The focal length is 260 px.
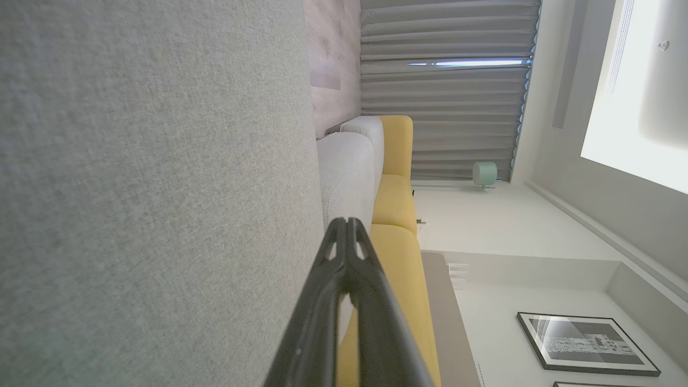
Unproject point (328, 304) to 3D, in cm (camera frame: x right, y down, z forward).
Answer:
(-0.4, 2.6, 6.8)

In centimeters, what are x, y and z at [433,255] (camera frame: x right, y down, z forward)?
(66.8, 37.8, 195.3)

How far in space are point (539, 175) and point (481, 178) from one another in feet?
2.92

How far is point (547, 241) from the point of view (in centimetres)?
206.1

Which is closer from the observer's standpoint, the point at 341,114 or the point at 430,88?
the point at 341,114

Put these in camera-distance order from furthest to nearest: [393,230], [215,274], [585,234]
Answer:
[585,234]
[393,230]
[215,274]

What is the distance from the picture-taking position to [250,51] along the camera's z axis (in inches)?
7.60

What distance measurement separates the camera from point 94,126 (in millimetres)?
95

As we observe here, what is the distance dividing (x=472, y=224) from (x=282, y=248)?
97.26 inches

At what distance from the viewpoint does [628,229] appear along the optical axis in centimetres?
195.5

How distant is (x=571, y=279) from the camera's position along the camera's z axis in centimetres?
188.0

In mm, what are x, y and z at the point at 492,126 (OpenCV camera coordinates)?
(1884, -998, 3298)

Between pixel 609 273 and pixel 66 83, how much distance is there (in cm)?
272.7

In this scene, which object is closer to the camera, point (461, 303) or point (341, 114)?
point (461, 303)

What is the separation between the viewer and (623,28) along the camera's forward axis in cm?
209.6

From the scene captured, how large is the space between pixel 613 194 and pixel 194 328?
3.09m

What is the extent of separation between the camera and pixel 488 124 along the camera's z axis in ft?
10.81

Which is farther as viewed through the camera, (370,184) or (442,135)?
(442,135)

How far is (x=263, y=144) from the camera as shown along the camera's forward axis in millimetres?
213

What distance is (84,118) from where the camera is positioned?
0.09 m

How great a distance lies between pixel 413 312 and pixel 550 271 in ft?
4.92

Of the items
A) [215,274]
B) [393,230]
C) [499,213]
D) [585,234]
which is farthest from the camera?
[499,213]

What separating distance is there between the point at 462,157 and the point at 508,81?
102.7 centimetres
